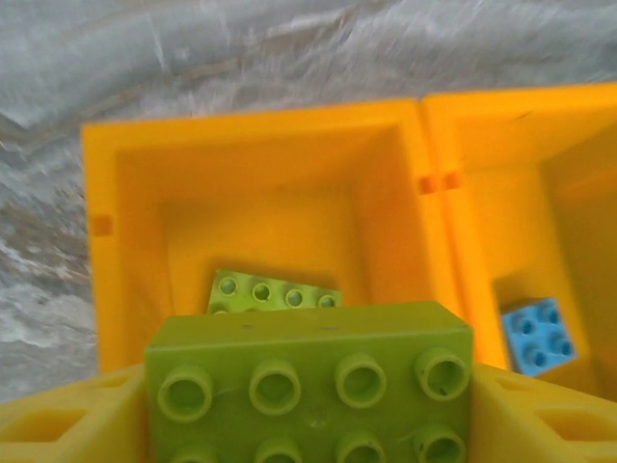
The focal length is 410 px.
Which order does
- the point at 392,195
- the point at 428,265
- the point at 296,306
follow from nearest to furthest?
1. the point at 428,265
2. the point at 392,195
3. the point at 296,306

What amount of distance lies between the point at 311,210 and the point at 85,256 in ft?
0.376

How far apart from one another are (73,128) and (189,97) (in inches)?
2.44

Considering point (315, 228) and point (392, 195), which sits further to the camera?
point (315, 228)

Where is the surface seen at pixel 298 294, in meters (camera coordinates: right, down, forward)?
(-0.005, 0.031, 0.199)

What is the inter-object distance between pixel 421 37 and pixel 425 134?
134 millimetres

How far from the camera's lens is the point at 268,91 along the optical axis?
23.0cm

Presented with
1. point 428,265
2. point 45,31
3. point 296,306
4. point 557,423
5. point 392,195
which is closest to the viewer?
point 557,423

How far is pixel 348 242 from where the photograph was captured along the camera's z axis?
0.700 ft

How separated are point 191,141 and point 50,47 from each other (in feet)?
0.471

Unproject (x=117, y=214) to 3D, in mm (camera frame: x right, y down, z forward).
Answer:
(-61, -5, 130)

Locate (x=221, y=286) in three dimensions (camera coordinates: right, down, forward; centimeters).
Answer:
(-4.1, 2.6, 19.4)

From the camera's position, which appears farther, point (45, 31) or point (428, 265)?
point (45, 31)

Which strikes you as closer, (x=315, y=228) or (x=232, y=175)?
(x=232, y=175)

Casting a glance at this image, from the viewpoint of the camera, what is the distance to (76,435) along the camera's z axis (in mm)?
61

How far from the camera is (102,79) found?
21.7 centimetres

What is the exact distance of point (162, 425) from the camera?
75mm

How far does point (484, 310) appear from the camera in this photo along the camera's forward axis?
0.141m

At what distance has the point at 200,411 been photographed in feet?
0.236

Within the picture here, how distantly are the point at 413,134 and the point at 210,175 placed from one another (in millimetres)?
83

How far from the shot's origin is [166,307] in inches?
7.09

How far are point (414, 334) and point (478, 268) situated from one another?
3.04 inches

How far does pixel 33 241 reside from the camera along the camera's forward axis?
0.645 feet
